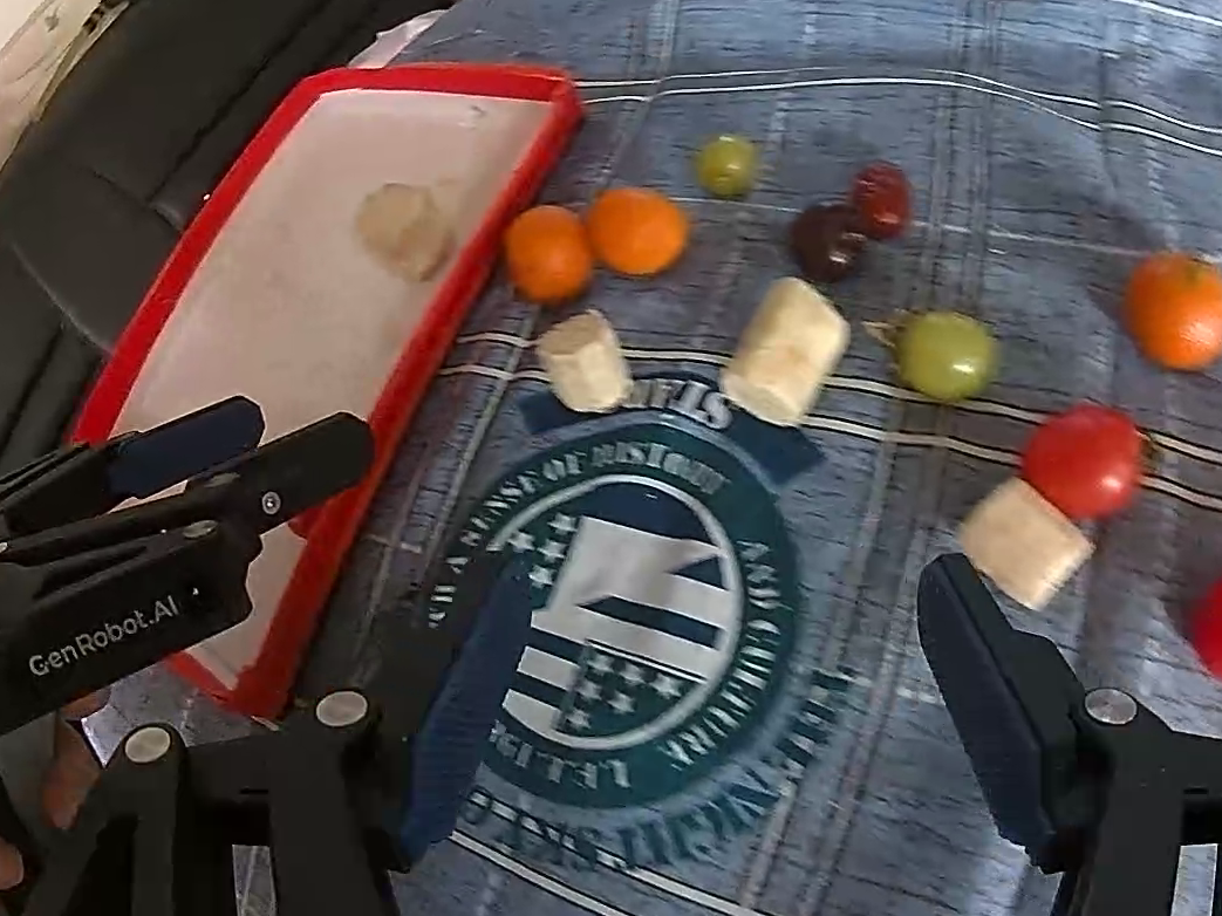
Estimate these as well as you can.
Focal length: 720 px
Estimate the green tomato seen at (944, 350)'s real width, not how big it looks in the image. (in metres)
0.029m
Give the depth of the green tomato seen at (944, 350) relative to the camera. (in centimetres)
19.7cm
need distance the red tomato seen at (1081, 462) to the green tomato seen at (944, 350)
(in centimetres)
5.1cm
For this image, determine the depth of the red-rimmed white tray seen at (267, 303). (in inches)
12.1in
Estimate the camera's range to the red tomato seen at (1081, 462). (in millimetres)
165mm
